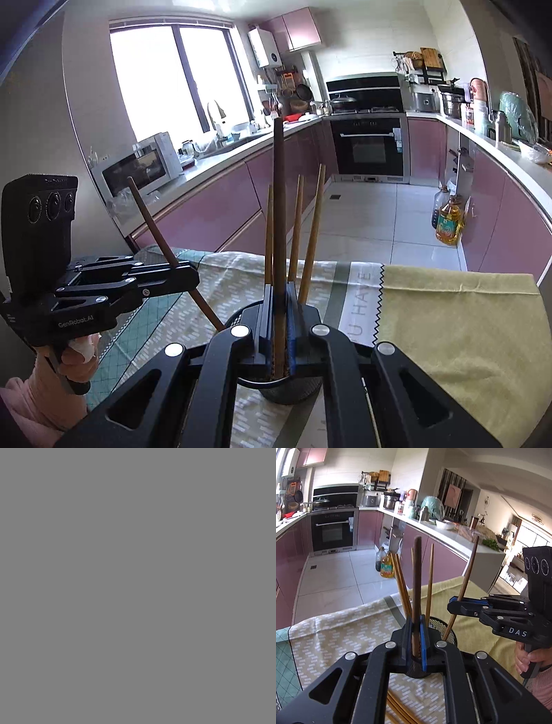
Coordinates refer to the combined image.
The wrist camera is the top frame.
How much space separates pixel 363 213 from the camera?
1.749 meters

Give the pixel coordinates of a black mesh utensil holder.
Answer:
[293,393]

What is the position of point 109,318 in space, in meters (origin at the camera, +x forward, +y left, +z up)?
(0.087, 0.097, -0.047)

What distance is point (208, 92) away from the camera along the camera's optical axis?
5.117 ft

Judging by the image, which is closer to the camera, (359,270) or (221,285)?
(359,270)

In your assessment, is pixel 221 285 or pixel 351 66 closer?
pixel 221 285

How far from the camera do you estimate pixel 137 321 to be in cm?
33.4

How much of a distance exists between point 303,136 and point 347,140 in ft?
2.014

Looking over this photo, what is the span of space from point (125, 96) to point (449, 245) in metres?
2.491

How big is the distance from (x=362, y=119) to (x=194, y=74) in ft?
5.526

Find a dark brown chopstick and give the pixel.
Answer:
[155,227]

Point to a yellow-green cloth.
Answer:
(466, 328)

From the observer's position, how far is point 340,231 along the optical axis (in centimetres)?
163.0

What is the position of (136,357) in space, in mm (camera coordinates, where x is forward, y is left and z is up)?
(264, 245, -206)

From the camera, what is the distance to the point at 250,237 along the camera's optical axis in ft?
3.949

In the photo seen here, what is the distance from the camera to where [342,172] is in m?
2.287

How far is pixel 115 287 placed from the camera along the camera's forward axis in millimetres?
98

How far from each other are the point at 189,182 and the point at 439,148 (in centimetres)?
221.3

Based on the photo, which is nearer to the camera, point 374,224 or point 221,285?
point 221,285

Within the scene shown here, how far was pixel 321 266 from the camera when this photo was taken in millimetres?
324
